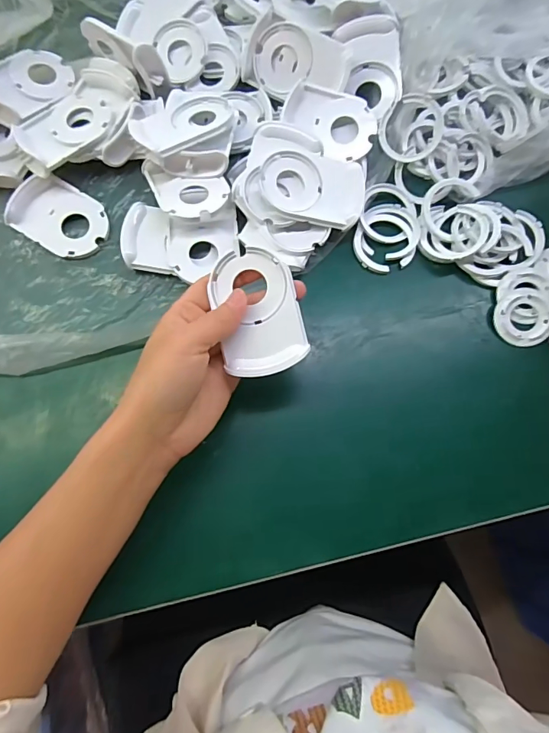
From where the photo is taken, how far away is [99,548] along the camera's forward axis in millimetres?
259

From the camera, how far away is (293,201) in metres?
0.35

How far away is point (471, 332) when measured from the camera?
352 mm

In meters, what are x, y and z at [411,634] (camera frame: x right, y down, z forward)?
(0.139, 0.272, 0.449)

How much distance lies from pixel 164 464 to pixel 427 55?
0.39 metres

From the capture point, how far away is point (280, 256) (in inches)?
13.62

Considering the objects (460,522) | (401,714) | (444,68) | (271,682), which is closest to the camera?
(401,714)

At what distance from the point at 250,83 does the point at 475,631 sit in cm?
60.8

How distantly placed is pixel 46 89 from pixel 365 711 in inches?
20.93

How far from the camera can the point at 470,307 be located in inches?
14.11

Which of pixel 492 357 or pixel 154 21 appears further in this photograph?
pixel 154 21

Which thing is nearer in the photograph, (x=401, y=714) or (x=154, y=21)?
(x=401, y=714)

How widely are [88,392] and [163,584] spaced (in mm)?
150

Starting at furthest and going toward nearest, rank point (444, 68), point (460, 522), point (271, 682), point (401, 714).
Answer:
1. point (444, 68)
2. point (271, 682)
3. point (460, 522)
4. point (401, 714)

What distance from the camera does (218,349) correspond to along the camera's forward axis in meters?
0.30

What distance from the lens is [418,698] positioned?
0.813 ft

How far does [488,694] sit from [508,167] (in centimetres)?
38.1

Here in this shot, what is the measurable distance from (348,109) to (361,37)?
0.234 feet

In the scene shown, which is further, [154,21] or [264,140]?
[154,21]

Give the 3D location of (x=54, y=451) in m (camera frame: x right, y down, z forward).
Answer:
(-0.164, 0.063, 0.320)

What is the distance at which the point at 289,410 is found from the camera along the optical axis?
331 mm

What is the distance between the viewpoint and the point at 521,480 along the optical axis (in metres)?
0.34

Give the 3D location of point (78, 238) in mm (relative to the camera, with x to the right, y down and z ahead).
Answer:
(-166, -108, 362)
